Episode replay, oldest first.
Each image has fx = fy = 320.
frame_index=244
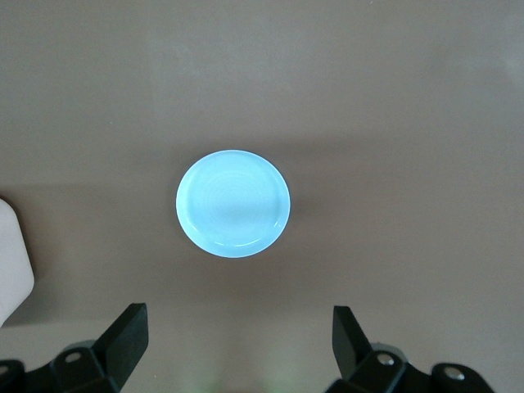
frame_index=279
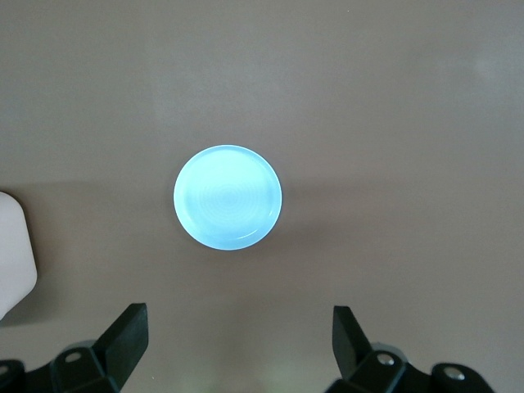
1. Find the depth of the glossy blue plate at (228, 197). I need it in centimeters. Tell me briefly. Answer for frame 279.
Around 55.7 centimetres.
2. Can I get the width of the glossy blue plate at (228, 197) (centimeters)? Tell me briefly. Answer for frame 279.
Something like 18.5 centimetres.
